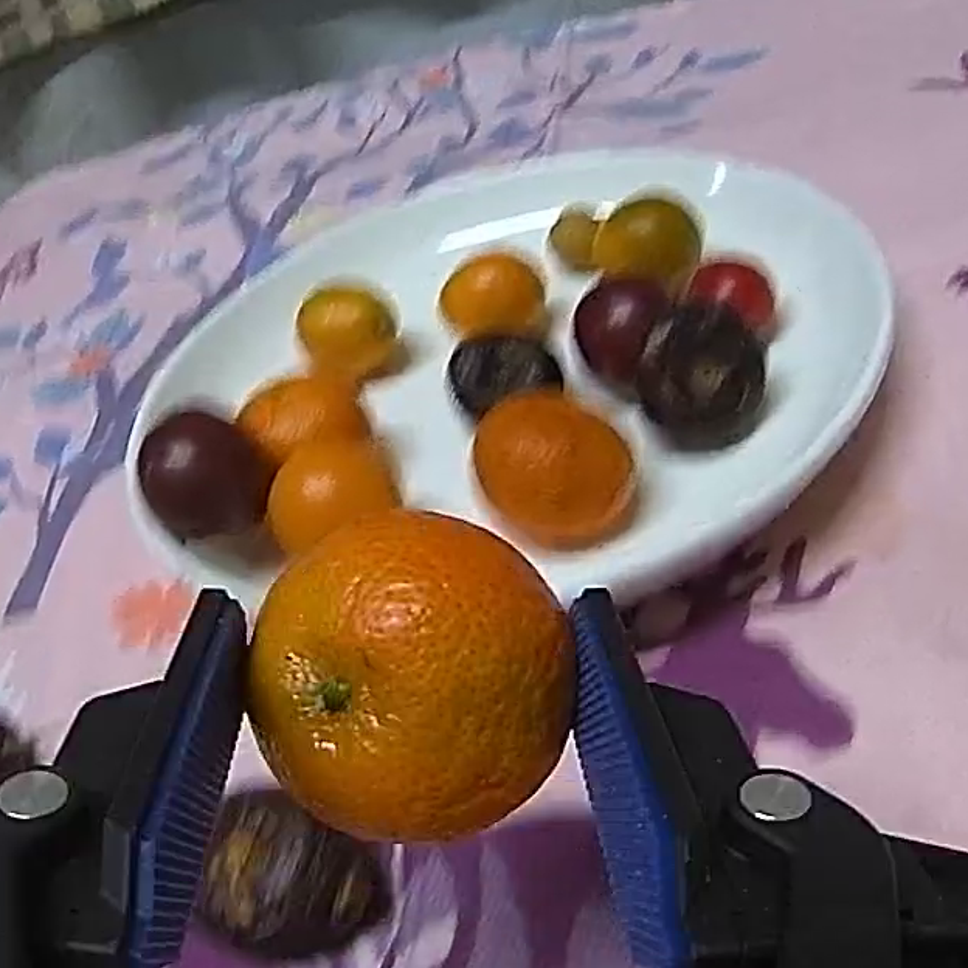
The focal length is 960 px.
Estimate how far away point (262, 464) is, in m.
0.262
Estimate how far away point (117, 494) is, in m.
0.347
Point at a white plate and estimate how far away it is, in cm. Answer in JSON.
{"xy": [432, 463], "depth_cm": 30.1}
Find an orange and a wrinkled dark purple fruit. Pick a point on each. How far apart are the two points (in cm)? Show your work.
Orange: pixel (414, 650), depth ≈ 10.2 cm
Wrinkled dark purple fruit: pixel (698, 385), depth ≈ 25.3 cm
Gap across the image ≈ 8.3 cm
Depth gap = 25.3 - 10.2 = 15.1 cm
Straight-line distance = sqrt(gap across the image^2 + depth gap^2) = sqrt(8.3^2 + 15.1^2) = 17.2 cm
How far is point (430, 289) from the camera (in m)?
0.386
